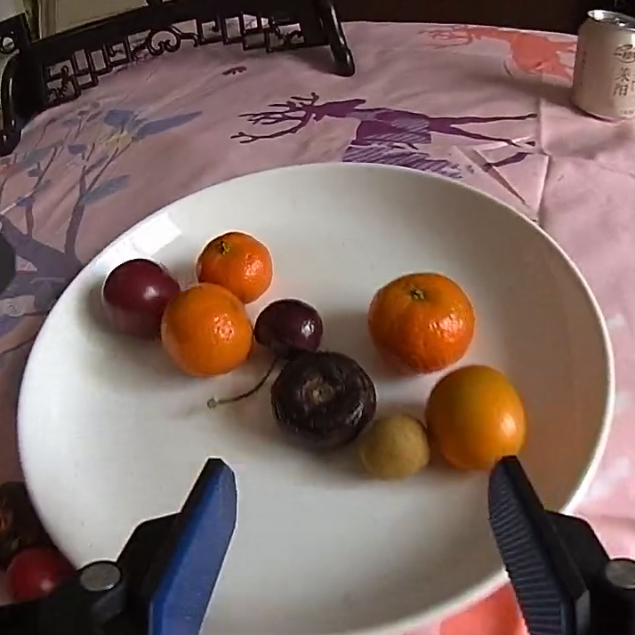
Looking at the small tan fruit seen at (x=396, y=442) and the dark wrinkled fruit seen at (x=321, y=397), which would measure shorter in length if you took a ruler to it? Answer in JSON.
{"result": "small tan fruit"}
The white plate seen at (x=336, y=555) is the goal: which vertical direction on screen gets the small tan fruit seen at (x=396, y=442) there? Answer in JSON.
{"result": "down"}
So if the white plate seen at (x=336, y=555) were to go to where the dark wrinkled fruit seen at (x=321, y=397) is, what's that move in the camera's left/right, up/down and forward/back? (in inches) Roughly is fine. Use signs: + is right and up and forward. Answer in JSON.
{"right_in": 0, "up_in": 2, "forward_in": 1}
